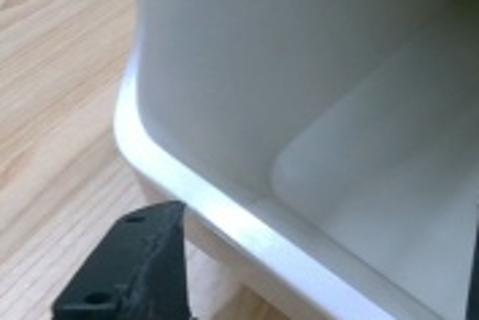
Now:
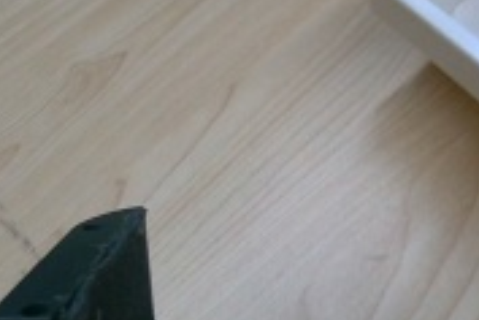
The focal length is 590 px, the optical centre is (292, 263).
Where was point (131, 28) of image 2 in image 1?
out of view
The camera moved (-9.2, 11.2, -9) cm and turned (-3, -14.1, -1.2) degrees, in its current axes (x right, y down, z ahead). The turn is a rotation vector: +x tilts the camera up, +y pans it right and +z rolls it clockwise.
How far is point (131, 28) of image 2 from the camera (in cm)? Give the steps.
In image 1: out of view, so can't triangulate
Depth by eye ≈ 29.5 cm
